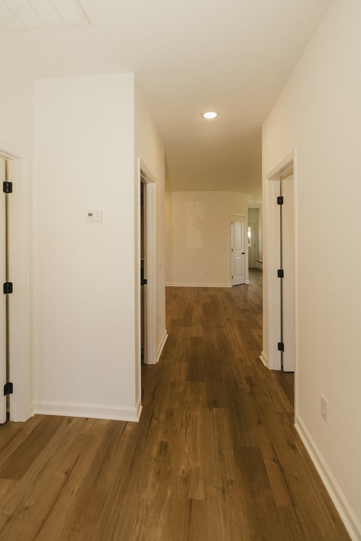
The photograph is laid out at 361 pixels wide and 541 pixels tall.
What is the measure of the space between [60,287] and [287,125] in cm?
227

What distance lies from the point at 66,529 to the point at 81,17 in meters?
2.73

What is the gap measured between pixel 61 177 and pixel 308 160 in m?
1.84

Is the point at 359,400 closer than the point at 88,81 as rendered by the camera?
Yes

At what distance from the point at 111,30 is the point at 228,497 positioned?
2803 millimetres

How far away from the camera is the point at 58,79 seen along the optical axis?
2.10 metres

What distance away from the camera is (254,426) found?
2.04 meters

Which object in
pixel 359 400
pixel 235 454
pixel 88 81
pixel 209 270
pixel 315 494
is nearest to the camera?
pixel 359 400

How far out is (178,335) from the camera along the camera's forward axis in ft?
13.1

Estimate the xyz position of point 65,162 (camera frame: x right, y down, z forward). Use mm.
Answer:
(-911, -858, 2116)

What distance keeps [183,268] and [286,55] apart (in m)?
6.16

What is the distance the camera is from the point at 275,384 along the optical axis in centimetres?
265

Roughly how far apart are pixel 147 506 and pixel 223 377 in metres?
1.51

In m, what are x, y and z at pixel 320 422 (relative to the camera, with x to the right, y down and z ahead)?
(0.86, 0.93, 1.65)

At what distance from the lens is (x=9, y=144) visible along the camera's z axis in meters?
1.88

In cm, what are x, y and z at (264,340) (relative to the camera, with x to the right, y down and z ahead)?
(99, 82, 316)

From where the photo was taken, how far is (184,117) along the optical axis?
280 cm

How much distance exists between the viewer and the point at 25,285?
2.11m

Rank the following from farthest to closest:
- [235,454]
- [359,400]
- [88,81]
[88,81]
[235,454]
[359,400]

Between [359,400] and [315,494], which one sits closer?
[359,400]

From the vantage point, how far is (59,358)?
7.20ft

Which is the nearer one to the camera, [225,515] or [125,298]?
[225,515]

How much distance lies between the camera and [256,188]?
7284 millimetres
